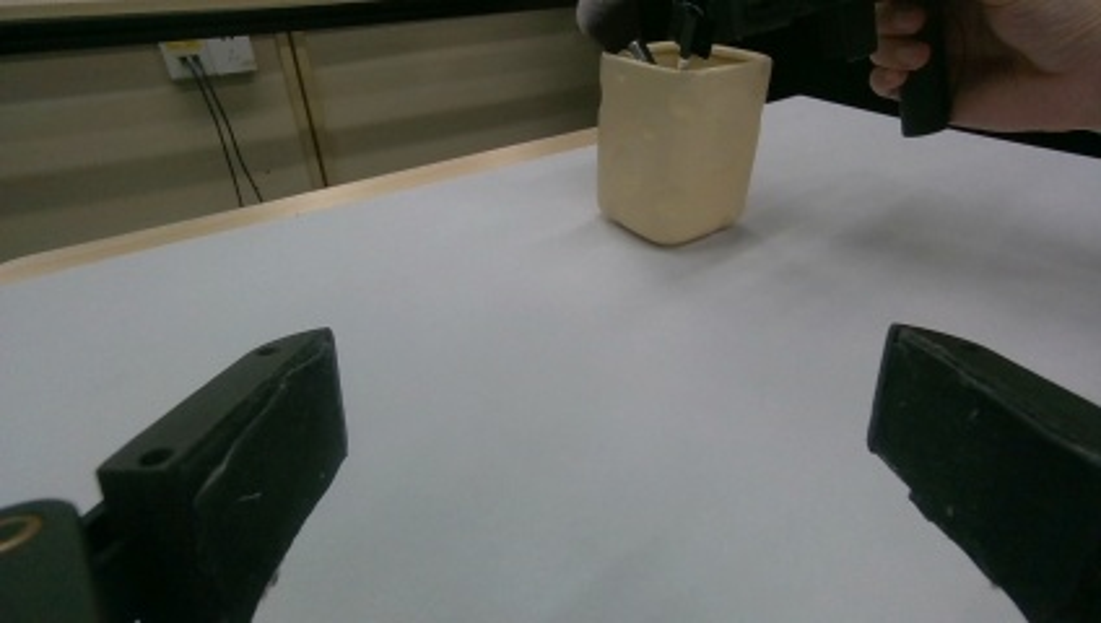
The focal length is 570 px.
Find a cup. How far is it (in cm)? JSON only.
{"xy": [679, 131], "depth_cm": 31.5}
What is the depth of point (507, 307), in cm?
30.9
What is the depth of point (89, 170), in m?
1.152
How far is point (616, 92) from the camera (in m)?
0.336
